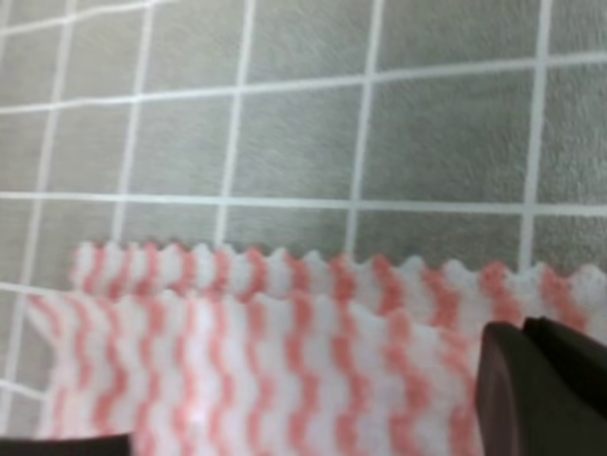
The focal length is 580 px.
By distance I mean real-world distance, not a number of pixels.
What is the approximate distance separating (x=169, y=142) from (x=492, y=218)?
0.386 ft

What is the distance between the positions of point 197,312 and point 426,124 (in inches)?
3.66

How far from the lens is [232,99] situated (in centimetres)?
19.8

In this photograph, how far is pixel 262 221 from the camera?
18.5cm

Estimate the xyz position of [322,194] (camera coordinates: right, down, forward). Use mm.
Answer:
(9, -15, 175)

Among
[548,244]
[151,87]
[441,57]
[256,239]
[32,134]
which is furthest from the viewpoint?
[32,134]

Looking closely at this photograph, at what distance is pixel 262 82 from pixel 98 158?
0.077 m

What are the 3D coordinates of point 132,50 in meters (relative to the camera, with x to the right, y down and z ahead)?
(-0.062, -0.075, 0.226)

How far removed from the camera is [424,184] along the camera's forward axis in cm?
16.0

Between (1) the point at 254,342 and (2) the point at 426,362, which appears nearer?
(2) the point at 426,362

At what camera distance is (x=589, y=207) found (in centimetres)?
13.9

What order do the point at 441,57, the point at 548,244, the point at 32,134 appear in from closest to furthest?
1. the point at 548,244
2. the point at 441,57
3. the point at 32,134

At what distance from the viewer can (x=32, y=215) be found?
24.2 cm

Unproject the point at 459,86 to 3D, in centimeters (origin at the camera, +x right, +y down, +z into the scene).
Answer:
(4.5, -4.3, 15.9)

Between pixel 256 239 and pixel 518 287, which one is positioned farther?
pixel 256 239

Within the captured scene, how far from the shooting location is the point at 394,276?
0.160 meters

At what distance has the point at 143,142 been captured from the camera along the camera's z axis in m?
0.216

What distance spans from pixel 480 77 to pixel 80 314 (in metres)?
0.161

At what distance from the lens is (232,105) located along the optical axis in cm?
19.7

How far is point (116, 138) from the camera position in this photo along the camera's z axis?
0.224m

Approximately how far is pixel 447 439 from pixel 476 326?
29 mm

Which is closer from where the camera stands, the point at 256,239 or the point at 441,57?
the point at 441,57

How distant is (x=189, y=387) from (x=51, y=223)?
0.318ft
